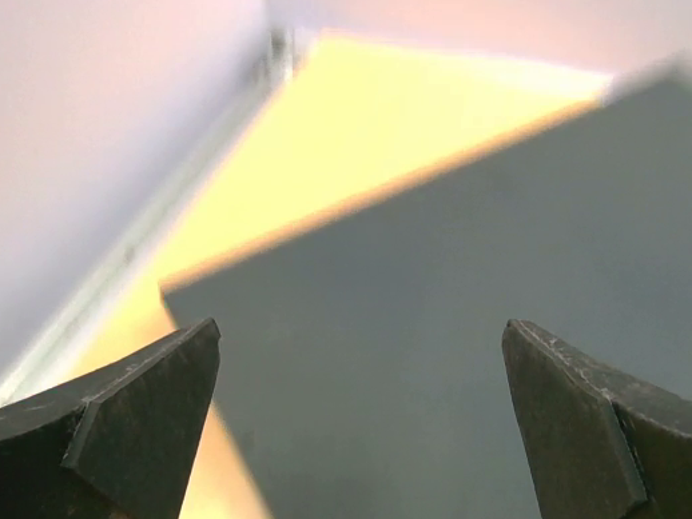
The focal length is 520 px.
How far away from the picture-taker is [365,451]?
241mm

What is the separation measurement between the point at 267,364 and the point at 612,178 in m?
0.279

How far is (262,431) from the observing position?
0.251 metres

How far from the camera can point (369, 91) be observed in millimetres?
519

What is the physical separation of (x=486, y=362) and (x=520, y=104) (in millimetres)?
330

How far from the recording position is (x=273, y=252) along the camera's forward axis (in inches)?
12.97

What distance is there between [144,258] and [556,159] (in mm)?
319

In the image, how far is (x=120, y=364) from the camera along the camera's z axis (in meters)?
0.112

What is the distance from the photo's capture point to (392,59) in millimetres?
526

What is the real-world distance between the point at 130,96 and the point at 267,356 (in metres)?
0.227

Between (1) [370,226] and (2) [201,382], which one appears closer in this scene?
(2) [201,382]

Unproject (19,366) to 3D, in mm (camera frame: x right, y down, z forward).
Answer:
(-201, 66, 332)

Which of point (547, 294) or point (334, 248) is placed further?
point (334, 248)

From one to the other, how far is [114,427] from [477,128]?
0.443 metres

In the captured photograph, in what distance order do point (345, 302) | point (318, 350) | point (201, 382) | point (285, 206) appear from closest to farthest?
point (201, 382) → point (318, 350) → point (345, 302) → point (285, 206)

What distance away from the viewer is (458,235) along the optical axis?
33.4cm

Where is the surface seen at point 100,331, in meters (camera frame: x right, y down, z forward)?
(-0.162, 0.048, 0.355)

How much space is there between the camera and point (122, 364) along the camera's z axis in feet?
0.366

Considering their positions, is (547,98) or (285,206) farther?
(547,98)

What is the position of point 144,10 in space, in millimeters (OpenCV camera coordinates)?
(-139, -173, 375)

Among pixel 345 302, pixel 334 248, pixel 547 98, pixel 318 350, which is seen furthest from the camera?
pixel 547 98

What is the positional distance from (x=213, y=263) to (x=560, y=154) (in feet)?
0.881

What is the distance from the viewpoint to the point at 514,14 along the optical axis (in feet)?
1.501
